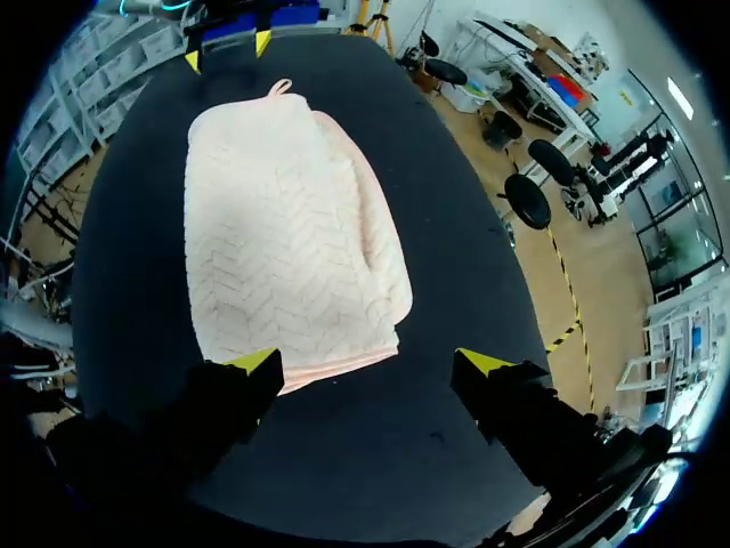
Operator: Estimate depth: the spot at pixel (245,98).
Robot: ~30 cm
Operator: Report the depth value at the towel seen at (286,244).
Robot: ~22 cm
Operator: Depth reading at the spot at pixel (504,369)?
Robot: ~8 cm
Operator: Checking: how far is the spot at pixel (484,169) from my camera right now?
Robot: ~136 cm
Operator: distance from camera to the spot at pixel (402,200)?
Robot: ~29 cm
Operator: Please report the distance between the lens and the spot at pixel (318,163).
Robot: ~26 cm
